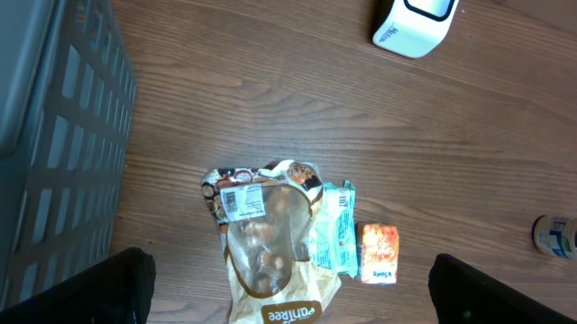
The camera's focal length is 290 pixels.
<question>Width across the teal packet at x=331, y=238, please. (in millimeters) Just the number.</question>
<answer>58</answer>
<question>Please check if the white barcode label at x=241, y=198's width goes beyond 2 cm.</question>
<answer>yes</answer>
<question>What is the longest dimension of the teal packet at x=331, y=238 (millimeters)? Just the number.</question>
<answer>109</answer>
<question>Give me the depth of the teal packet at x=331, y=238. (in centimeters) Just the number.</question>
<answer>37.4</answer>
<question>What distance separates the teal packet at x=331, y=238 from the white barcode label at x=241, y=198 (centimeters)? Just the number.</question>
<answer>12.7</answer>
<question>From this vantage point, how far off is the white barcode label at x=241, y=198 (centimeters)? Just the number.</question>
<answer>34.1</answer>
